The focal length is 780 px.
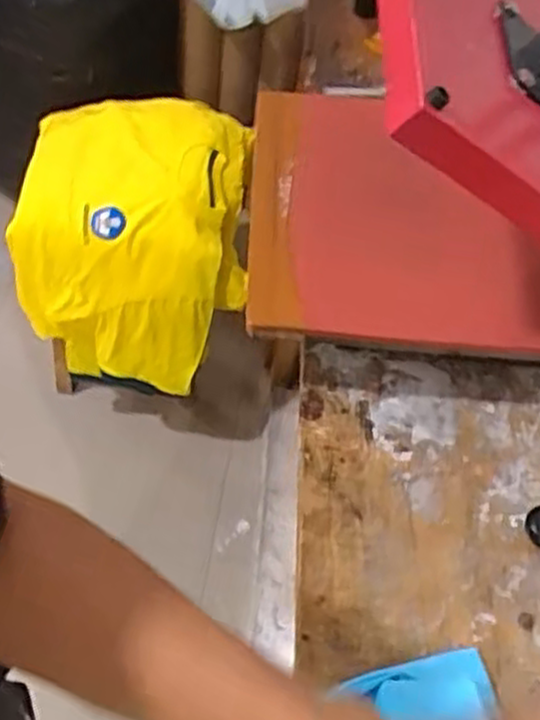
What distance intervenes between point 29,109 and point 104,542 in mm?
1407

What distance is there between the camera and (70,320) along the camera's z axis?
1.340 meters

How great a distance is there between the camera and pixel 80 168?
125.8 centimetres

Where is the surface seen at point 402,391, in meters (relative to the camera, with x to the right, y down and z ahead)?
(0.154, 0.037, 0.909)

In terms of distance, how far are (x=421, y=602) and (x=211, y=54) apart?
1.178 metres

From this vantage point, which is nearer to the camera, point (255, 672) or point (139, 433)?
point (255, 672)

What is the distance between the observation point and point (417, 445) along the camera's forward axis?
0.875m

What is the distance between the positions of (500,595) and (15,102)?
1369mm

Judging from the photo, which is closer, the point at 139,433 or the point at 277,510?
the point at 277,510

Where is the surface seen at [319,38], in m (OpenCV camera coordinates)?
(0.090, -0.579, 1.393)

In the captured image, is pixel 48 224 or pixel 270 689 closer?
pixel 270 689

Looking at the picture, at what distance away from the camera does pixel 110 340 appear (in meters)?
1.349

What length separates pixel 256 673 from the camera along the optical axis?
343 mm

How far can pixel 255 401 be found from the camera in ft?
5.423

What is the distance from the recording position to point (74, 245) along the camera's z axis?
1.253 metres

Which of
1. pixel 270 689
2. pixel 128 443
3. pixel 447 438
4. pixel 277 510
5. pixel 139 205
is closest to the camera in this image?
pixel 270 689

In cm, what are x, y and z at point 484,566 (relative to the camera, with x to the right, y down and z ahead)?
(22.0, 21.2, 80.6)

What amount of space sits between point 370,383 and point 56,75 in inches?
38.43

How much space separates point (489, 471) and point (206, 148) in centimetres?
74.4

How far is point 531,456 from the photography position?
34.70 inches

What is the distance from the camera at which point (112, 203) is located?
48.64 inches

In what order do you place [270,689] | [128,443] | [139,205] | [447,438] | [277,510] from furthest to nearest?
[128,443] > [277,510] > [139,205] > [447,438] > [270,689]

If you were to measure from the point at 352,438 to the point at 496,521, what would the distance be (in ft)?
0.572
